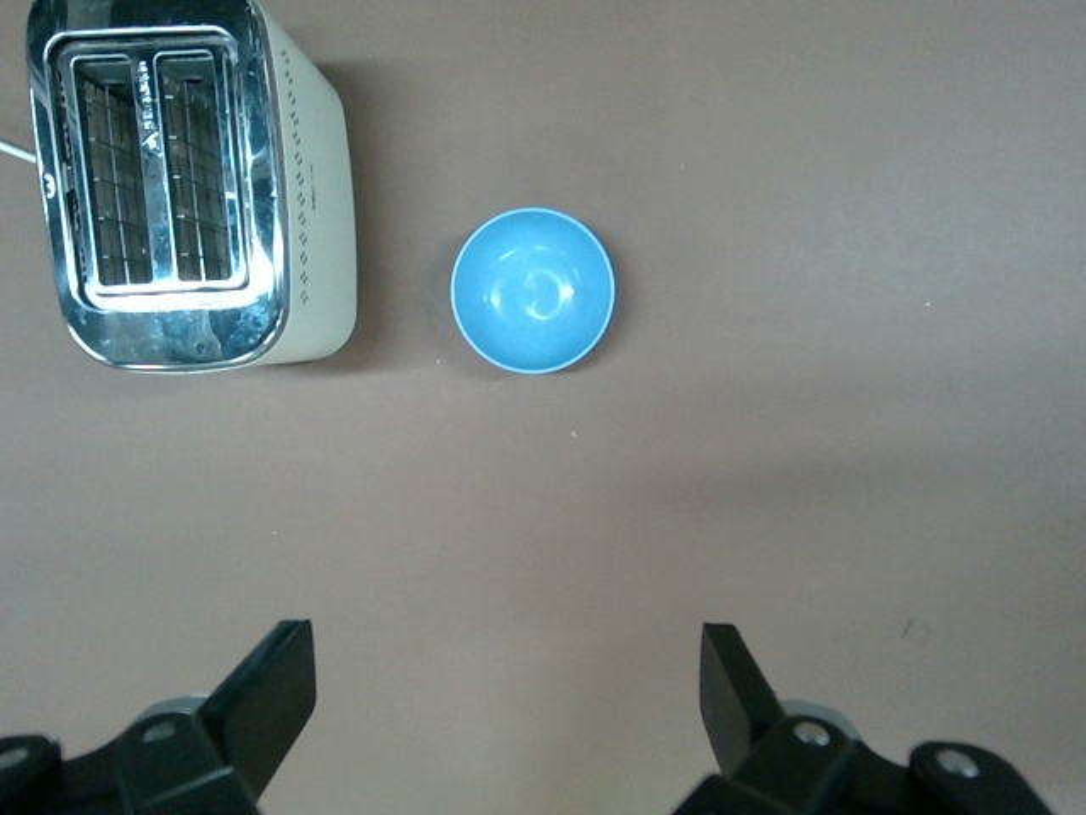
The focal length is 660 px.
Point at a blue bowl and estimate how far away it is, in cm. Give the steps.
Pixel: (533, 279)
Edges: (533, 207), (533, 372)
Span in pixels = 372 - 207 = 165 px
True span ≈ 13.7 cm
Distance from the camera = focal length × true span / span in pixels = 660 × 13.7 / 165 = 54.8 cm
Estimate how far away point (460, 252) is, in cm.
54.2
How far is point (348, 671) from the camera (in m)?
0.636
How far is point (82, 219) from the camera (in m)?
0.425
